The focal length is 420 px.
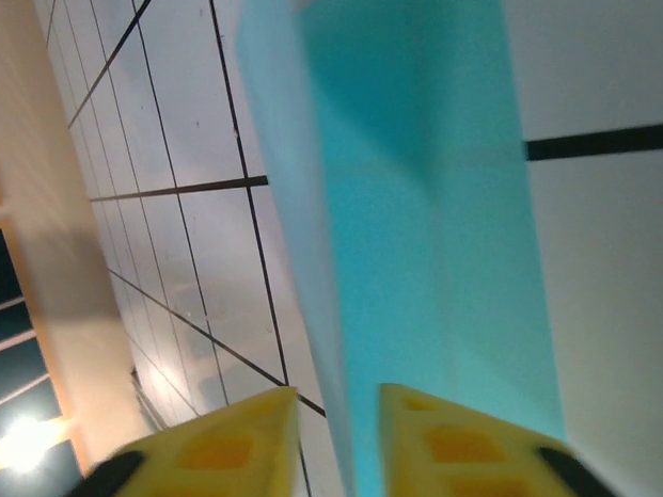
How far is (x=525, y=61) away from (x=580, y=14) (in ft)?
0.04

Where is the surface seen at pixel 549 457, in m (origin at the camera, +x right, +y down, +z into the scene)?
(0.032, 0.030, 0.061)

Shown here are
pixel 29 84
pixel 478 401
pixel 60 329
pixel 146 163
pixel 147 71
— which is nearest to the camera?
pixel 478 401

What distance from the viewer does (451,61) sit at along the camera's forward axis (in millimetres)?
90

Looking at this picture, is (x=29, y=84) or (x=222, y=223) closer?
(x=222, y=223)

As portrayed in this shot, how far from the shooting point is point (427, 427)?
71 mm

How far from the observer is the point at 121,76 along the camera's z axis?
0.30 m

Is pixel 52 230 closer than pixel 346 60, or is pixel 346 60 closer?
pixel 346 60

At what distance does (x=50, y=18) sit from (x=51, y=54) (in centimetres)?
8.0

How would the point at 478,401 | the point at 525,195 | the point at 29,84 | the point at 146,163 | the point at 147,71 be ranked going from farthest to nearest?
the point at 29,84 > the point at 146,163 > the point at 147,71 > the point at 478,401 > the point at 525,195

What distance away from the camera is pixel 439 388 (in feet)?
0.39

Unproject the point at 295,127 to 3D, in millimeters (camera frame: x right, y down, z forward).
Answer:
(-12, -41, 143)

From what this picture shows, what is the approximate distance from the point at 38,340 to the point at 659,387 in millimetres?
764

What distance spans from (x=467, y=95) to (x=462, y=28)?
13 millimetres

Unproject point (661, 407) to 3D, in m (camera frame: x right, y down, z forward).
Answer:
(0.059, 0.028, 0.075)

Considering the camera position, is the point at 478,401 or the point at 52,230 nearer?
the point at 478,401

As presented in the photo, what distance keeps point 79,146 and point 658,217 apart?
1.977 feet

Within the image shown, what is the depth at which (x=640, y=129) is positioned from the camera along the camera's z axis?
0.07 meters

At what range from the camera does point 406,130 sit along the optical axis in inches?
4.13

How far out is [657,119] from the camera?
65 mm

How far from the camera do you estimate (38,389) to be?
63.9 cm

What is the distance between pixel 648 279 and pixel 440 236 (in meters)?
0.04

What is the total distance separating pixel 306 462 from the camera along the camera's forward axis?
0.680ft
